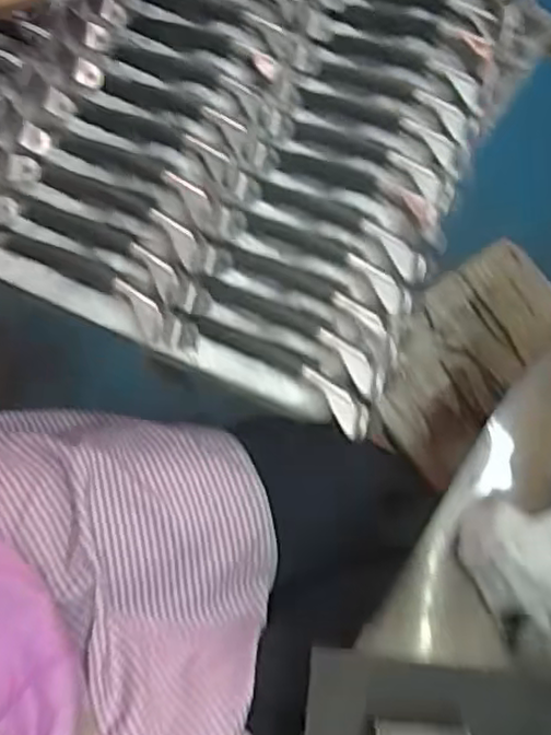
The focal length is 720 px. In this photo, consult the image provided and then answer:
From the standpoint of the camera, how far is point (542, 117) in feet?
5.044

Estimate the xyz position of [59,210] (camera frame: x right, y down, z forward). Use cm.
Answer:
(-18.8, -13.7, 60.3)

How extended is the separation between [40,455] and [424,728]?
1.025ft

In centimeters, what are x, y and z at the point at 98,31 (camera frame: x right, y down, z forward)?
(-15.6, -29.7, 58.9)

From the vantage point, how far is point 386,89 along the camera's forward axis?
652 millimetres

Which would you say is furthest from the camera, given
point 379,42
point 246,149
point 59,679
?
point 379,42

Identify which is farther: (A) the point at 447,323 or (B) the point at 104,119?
(A) the point at 447,323

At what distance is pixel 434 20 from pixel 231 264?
31.0cm

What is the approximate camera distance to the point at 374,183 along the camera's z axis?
61.7 centimetres

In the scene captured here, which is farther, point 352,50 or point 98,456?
point 352,50

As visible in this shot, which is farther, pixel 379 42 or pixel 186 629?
pixel 379 42

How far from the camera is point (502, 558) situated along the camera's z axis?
1.450ft

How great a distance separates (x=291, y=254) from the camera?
62.6 cm

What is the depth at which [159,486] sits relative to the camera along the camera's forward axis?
592 mm

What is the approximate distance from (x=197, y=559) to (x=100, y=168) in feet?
1.090

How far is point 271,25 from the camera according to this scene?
60.2 cm

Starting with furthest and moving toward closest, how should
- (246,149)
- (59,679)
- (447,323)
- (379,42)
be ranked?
(447,323)
(379,42)
(246,149)
(59,679)

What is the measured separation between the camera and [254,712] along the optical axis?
555mm

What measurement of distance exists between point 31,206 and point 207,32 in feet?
0.743

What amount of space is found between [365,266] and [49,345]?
0.816 m

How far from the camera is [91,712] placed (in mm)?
509

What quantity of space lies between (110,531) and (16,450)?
9.5 centimetres

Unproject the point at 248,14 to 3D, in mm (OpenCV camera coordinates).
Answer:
(-24, -320, 610)
